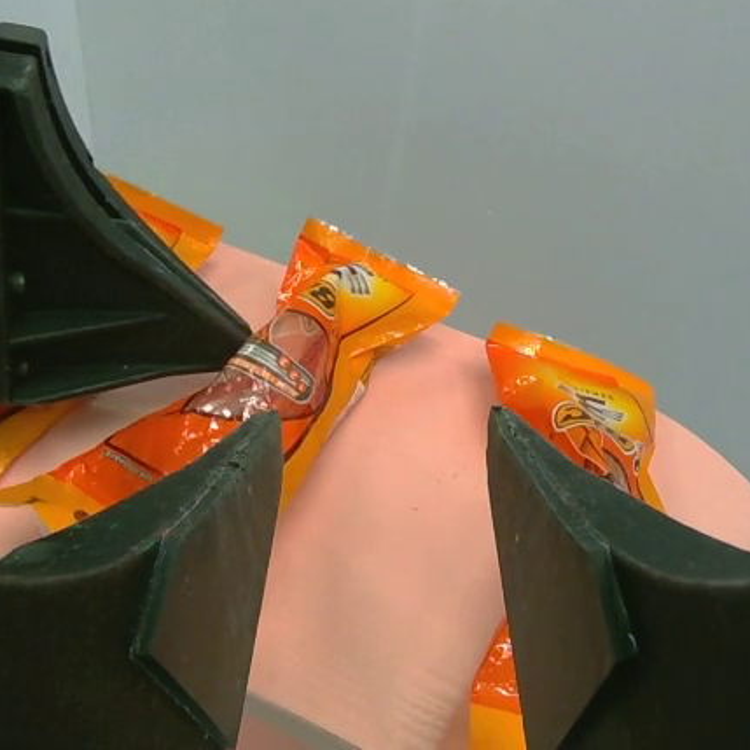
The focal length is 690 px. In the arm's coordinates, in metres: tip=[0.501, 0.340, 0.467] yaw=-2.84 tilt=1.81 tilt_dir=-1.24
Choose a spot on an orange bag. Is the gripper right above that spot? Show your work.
Orange bag: at (577, 390)
Going straight down, the gripper lands at: (346, 632)
Gap right in the image ≈ 0.080 m
Gap up in the image ≈ 0.088 m
Image right, in the arm's axes = (cos(yaw), sin(yaw)) = (cos(-2.84), sin(-2.84)) = (-0.955, -0.297)
Image up, in the arm's axes = (-sin(yaw), cos(yaw)) = (0.297, -0.955)
Move = gap right · image right + gap up · image up = 0.080 · (-0.955, -0.297) + 0.088 · (0.297, -0.955) = (-0.050, -0.108) m
Target = tip + move = (0.501, 0.340) + (-0.050, -0.108) = (0.451, 0.232) m
Distance to move = √((-0.050)² + (-0.108)²) = 0.119 m
Lined up (within 0.02 m)? 0.119 ≥ 0.02, so no
